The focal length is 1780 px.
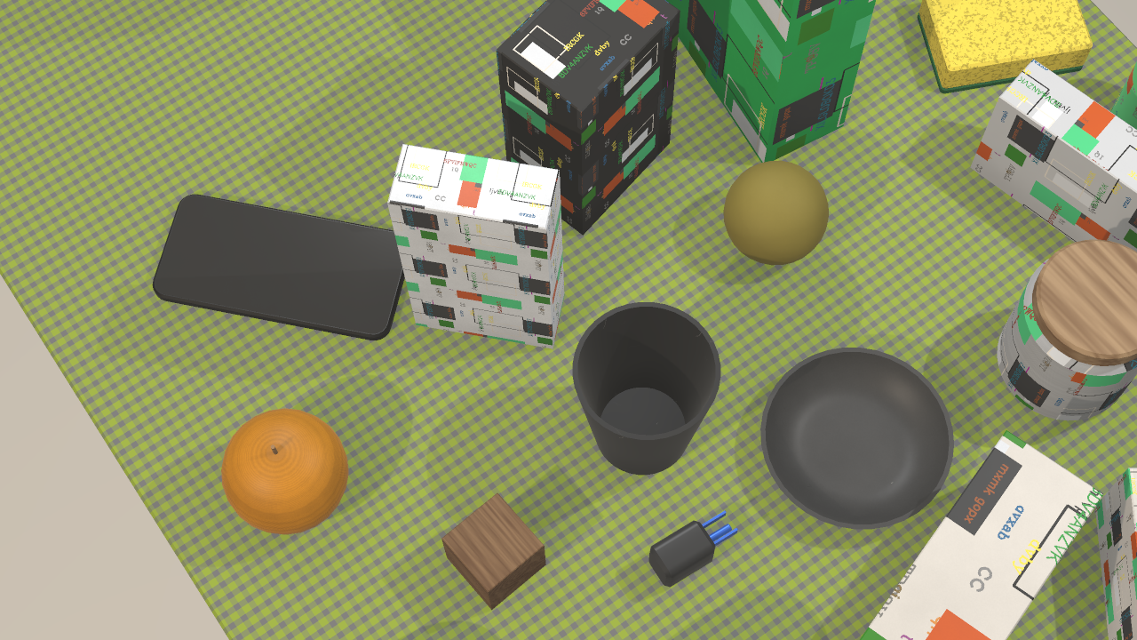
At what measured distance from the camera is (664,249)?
1.161m

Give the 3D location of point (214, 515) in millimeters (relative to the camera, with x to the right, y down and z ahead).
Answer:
(-218, 120, 1093)

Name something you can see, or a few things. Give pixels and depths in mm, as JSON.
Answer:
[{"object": "box", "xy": [590, 96], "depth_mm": 1021}, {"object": "charger", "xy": [687, 550], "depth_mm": 1049}]

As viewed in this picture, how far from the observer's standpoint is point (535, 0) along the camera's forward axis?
1238 millimetres

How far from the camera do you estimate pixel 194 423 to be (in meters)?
1.117

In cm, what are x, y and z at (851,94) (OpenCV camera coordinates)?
(18.4, -14.7, 115.6)

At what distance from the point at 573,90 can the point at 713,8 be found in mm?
155

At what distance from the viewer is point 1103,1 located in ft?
6.678

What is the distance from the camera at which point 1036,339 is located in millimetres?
1043

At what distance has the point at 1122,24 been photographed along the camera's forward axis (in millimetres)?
2023

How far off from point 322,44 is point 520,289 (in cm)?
28.0

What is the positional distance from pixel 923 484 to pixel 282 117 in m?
0.490

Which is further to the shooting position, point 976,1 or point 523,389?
point 976,1

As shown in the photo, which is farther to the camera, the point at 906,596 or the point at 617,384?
the point at 617,384

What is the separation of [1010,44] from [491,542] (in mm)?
483

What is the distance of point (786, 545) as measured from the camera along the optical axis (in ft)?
3.546

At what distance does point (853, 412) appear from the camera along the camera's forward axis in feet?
3.642

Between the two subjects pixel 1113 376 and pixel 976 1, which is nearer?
pixel 1113 376
